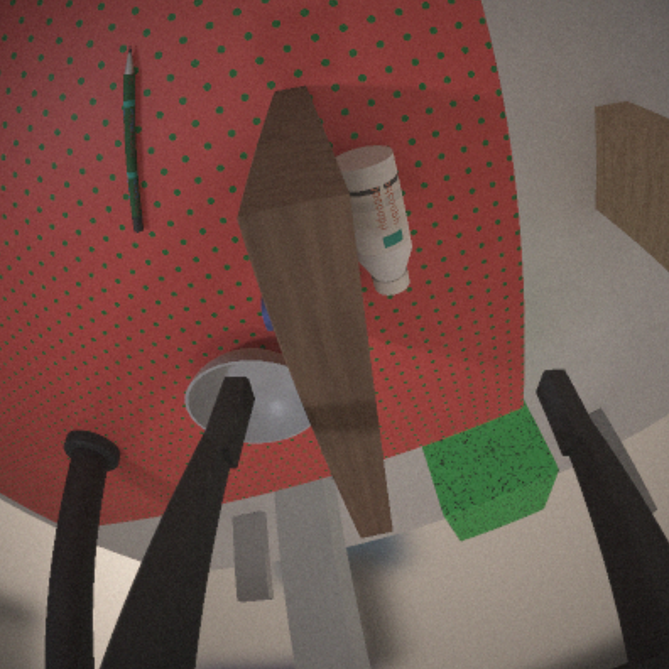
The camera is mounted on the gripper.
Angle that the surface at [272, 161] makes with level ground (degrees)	90°
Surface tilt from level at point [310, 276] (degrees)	0°
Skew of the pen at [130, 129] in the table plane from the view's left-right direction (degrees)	83°
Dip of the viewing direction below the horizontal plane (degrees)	46°
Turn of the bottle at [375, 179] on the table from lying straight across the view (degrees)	73°
